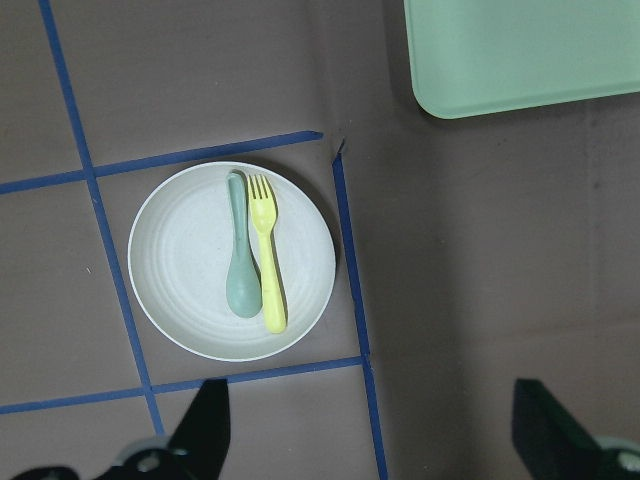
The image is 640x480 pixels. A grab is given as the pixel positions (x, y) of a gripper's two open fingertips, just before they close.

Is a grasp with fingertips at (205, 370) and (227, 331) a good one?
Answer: Yes

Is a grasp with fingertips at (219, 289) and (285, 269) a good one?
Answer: Yes

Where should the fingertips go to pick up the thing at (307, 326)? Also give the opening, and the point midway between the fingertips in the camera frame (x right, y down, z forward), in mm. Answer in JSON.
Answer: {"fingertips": [[215, 270], [286, 232]], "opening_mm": 83, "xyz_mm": [-74, 13, 464]}

